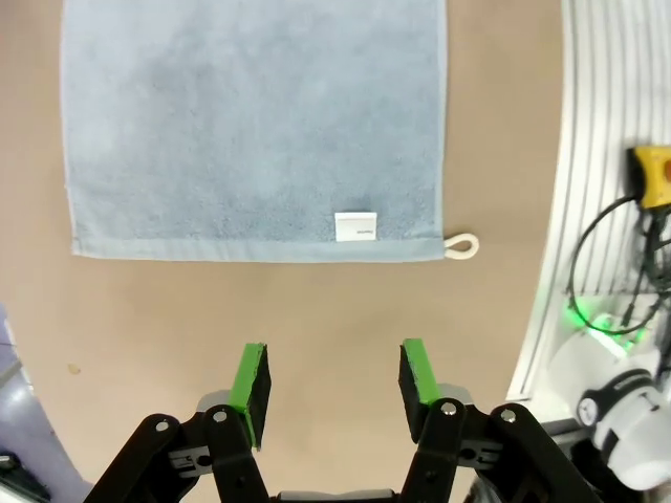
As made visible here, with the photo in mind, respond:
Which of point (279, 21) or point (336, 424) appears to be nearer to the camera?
point (279, 21)

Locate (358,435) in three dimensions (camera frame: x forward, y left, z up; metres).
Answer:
(0.380, -0.026, -0.191)

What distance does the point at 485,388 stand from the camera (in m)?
0.36

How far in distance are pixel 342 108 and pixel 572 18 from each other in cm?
36.5

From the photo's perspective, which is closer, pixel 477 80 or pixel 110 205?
pixel 477 80

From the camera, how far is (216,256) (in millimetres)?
312

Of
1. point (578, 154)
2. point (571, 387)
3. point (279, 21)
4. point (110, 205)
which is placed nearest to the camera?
point (279, 21)

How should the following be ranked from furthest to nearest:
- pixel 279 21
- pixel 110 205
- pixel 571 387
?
pixel 571 387 > pixel 110 205 > pixel 279 21

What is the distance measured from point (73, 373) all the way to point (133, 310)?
15.2 cm

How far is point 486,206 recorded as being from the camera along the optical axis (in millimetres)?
294

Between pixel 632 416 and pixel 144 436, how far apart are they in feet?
1.62

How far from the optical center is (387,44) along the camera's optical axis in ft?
0.83

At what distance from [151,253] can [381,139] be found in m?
0.22

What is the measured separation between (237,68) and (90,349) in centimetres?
32.9

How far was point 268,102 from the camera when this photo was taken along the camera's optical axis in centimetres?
26.9

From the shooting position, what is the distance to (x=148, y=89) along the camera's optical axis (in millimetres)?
263

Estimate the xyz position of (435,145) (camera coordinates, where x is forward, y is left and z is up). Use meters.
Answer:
(0.279, -0.078, 0.088)

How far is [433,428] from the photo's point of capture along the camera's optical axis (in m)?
0.10

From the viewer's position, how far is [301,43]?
25.3 centimetres

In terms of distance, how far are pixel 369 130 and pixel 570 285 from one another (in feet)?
1.24

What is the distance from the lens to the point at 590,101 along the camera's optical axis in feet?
1.26

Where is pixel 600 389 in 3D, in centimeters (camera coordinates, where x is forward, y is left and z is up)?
(38.8, -34.6, -17.0)
